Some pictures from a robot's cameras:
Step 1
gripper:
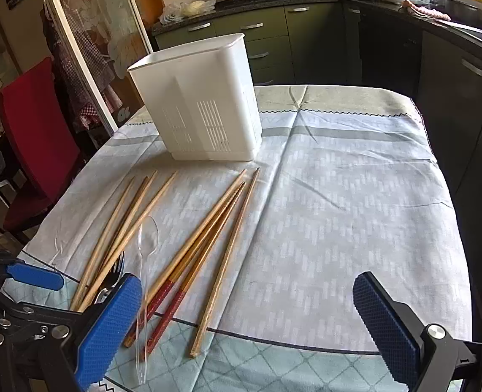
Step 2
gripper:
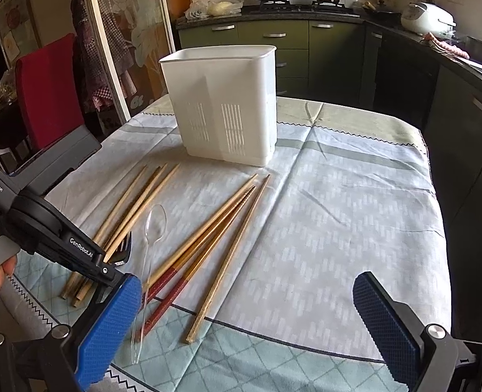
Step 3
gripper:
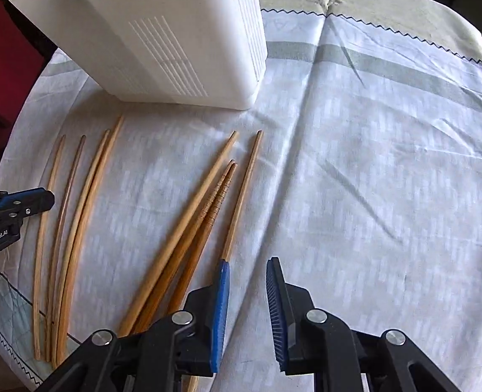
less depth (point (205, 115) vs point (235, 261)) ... Point (235, 261).
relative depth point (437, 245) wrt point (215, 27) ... 3 centimeters.
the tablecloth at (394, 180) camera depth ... 15 centimeters.
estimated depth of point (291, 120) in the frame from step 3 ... 18 centimeters.
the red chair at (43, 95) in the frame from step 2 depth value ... 80 centimeters.
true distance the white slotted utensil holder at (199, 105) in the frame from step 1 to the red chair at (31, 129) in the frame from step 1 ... 100 centimeters.
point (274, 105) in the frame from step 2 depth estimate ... 33 centimeters.
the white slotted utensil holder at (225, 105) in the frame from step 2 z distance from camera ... 31 centimeters.
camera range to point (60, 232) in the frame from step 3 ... 19 centimeters.
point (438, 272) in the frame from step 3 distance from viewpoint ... 13 centimeters.
